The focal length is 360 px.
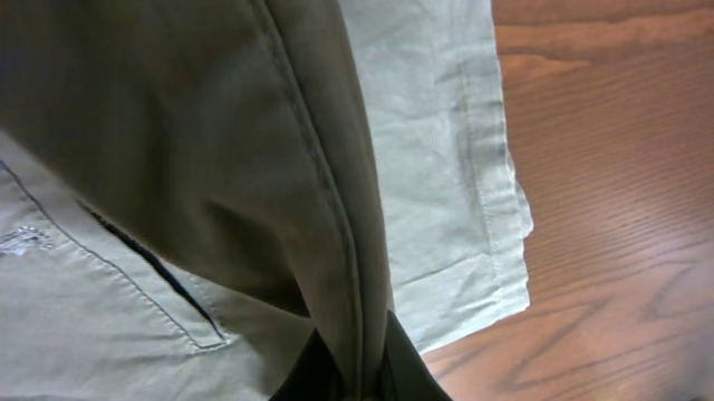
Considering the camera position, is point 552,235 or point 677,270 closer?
point 552,235

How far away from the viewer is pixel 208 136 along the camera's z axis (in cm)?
16.7

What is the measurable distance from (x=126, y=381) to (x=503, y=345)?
0.24 metres

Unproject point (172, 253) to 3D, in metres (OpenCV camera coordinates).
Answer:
(-0.092, 0.026, 0.177)

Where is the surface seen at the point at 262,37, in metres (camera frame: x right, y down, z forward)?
(-0.043, -0.073, 0.160)

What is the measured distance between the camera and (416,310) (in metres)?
0.23

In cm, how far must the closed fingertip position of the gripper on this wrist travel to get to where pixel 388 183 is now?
11.1

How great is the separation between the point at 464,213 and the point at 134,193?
6.81 inches

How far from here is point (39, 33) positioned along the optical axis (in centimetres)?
14.2

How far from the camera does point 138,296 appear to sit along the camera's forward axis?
180mm

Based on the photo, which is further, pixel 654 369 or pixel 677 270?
pixel 654 369

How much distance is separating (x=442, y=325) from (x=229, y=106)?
0.19 meters

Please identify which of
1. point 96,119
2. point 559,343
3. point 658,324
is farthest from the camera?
point 658,324

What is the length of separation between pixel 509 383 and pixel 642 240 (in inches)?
5.92

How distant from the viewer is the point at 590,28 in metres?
0.21

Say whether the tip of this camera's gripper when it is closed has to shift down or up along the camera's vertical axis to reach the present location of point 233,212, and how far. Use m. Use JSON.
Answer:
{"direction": "up", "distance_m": 0.028}

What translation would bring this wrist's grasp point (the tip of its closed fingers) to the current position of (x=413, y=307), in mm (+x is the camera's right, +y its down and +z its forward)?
(35, 35, 137)

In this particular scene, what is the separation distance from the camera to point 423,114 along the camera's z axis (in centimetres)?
18.9

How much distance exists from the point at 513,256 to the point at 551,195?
0.05 meters

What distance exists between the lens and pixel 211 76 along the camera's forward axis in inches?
6.33

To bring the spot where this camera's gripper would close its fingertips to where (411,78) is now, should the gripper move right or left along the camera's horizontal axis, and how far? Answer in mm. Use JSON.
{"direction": "right", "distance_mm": 27}

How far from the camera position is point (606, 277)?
0.902ft

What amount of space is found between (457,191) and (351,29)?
0.337 feet

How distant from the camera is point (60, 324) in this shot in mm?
175

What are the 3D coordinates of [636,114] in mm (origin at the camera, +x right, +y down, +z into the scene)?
(184, -58, 238)

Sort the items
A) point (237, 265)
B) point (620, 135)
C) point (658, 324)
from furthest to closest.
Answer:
point (658, 324), point (620, 135), point (237, 265)

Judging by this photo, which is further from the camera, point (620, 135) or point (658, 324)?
point (658, 324)
